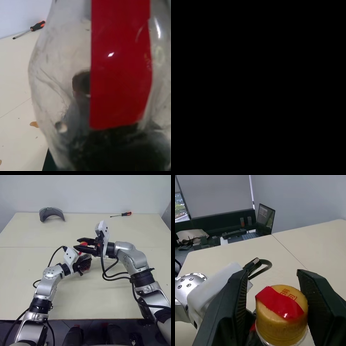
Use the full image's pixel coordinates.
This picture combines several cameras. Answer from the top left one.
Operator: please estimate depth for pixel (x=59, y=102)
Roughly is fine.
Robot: 20 centimeters
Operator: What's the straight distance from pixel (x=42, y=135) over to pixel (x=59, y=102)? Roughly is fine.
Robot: 5 centimeters
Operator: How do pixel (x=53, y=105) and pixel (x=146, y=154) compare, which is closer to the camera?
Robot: pixel (x=146, y=154)
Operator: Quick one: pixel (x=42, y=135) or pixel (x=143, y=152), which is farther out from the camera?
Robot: pixel (x=42, y=135)
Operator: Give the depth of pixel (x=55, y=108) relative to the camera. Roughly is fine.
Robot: 19 centimeters
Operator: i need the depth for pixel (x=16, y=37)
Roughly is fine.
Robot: 58 centimeters
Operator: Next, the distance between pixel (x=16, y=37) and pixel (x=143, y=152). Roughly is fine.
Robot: 62 centimeters
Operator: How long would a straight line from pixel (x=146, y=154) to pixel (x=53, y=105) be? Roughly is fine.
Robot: 13 centimeters
